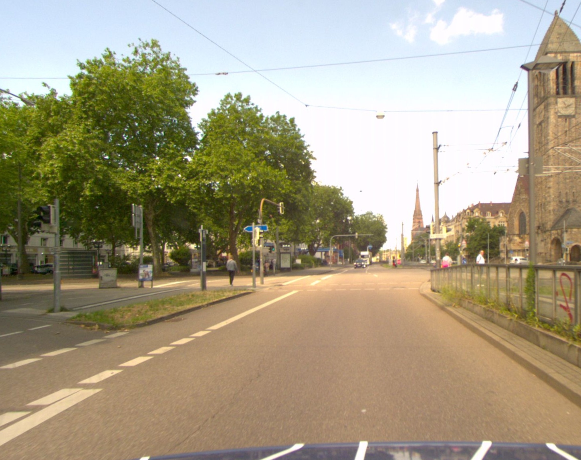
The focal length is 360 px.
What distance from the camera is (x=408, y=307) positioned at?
11.3m

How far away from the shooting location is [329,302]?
13544 mm

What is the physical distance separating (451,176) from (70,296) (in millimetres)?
18550

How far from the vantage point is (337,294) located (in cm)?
1608

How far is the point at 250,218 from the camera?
2025 inches

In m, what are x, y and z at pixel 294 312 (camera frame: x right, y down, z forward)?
(0.23, 2.59, 11.53)

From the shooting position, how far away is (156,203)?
4240 cm

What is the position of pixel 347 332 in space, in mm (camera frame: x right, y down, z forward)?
(1320, 2266, 7848)

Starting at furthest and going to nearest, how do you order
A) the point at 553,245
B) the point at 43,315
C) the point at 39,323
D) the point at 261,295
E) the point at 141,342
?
the point at 553,245 > the point at 261,295 > the point at 43,315 > the point at 39,323 > the point at 141,342

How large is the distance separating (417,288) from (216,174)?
21.9 meters

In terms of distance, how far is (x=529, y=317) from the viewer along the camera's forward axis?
5.02 metres

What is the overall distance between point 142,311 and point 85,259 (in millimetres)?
30212

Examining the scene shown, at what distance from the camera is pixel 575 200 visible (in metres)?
60.9

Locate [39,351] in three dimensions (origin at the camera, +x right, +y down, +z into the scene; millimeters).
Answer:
(-4688, 2391, 8022)

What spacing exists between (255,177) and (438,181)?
1776 cm

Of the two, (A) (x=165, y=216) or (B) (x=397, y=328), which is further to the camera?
(A) (x=165, y=216)

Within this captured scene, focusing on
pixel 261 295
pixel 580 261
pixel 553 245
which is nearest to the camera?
pixel 261 295

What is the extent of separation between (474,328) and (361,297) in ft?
25.8

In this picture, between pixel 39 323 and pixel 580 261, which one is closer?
pixel 39 323

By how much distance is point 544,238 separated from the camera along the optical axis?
209 ft

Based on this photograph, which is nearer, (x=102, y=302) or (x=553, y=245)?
(x=102, y=302)

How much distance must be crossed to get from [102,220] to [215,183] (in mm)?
13886

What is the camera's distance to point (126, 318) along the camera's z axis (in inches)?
435
